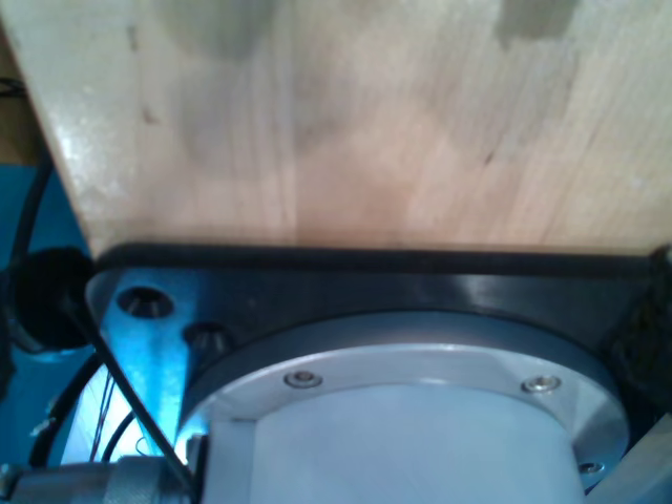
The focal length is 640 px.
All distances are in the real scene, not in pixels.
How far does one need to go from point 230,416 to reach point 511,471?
0.215 ft

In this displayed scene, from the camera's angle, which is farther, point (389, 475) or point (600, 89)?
point (389, 475)

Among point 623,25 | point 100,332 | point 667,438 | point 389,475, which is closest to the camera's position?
point 623,25

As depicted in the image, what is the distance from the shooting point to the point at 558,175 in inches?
4.72

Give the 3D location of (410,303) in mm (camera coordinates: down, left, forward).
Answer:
(10, -17, 138)

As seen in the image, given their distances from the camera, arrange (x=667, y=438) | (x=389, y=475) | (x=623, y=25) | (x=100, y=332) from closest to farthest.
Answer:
(x=623, y=25), (x=389, y=475), (x=100, y=332), (x=667, y=438)

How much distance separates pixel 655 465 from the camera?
22.3 centimetres

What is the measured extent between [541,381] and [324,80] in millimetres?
87

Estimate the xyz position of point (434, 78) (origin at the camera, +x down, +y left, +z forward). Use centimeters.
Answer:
(-2.9, -1.6, 10.4)

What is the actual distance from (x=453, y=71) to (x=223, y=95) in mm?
38

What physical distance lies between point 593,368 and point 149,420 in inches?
3.98

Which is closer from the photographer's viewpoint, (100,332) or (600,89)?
(600,89)

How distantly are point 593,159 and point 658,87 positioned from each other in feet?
0.05

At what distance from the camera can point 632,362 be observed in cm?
14.8

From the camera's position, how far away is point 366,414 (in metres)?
0.14

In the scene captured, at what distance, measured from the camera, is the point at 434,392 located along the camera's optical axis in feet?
0.46

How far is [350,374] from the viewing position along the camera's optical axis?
0.14 meters

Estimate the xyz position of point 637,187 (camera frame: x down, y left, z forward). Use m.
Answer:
(-0.013, -0.058, 0.122)

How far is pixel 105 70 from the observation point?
4.03 inches

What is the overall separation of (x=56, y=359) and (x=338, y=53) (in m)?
0.10

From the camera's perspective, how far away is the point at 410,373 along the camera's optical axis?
14.1 centimetres

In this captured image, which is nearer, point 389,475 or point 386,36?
point 386,36

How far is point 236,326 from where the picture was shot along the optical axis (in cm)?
14.6
